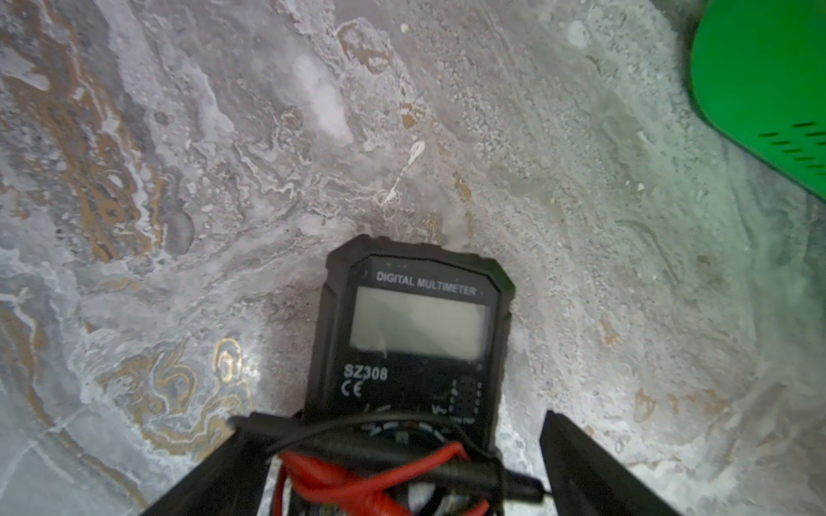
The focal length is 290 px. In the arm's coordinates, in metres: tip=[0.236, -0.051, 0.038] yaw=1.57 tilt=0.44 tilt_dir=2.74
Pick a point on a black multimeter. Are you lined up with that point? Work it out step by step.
Black multimeter: at (414, 310)
Where the gripper would land: (406, 427)
Gap right in the image: about 0.002 m
Gap up in the image: about 0.037 m
Image right, in the arm's axes = (cos(yaw), sin(yaw)) = (cos(1.57), sin(1.57)) = (0.001, 1.000)
Image up, in the arm's axes = (-sin(yaw), cos(yaw)) = (-1.000, 0.001)
Move = gap right * image right + gap up * image up = 0.002 * (0.001, 1.000) + 0.037 * (-1.000, 0.001) = (-0.037, 0.002) m
Goal = tip + move = (0.236, -0.051) + (-0.037, 0.002) = (0.199, -0.049) m
Length of the move = sqrt((-0.037)^2 + 0.002^2) = 0.037 m
Lined up (within 0.02 m)? 0.037 >= 0.02, so no
